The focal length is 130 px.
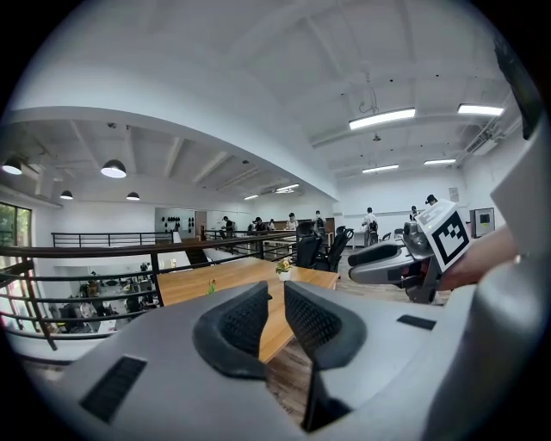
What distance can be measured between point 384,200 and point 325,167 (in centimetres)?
278.3

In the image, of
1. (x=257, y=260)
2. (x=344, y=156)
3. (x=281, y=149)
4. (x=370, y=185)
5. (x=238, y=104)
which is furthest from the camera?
(x=370, y=185)

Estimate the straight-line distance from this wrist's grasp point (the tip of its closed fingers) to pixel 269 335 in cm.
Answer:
41.6

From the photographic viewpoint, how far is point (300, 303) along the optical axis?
80mm

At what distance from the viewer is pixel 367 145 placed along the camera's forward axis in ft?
10.492

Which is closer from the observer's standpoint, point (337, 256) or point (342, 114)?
point (337, 256)

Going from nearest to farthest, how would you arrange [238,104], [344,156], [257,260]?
[257,260], [238,104], [344,156]

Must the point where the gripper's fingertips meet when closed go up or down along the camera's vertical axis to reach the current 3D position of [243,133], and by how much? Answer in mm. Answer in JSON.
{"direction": "up", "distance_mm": 1239}

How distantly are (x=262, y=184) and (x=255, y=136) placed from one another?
3.968m

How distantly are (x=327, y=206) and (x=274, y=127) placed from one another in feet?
13.715

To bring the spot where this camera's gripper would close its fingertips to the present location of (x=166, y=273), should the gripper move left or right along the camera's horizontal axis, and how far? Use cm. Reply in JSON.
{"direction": "left", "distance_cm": 90.2}

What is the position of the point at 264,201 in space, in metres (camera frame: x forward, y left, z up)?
(5.770, 0.496, 0.770)

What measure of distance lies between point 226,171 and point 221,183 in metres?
0.938

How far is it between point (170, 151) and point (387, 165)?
7.282 meters

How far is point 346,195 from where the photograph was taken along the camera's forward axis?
515.7cm

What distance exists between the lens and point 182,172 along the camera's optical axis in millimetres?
4464

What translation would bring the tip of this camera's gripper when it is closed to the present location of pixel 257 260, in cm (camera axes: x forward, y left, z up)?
(124.6, 20.1, -39.4)

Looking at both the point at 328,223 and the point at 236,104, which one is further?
the point at 328,223

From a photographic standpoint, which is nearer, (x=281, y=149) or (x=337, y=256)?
(x=337, y=256)

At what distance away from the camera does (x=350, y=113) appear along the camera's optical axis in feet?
7.397

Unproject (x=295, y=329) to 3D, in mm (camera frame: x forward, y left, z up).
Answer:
(81, -15, -85)

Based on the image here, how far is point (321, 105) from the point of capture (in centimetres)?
218.5

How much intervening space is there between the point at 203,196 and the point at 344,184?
20.561ft

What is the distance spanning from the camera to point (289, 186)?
539.7cm

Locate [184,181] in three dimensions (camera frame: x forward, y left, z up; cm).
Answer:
(501.0, 407.9, 169.6)

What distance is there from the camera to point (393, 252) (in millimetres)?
174

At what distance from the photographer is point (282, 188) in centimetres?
546.8
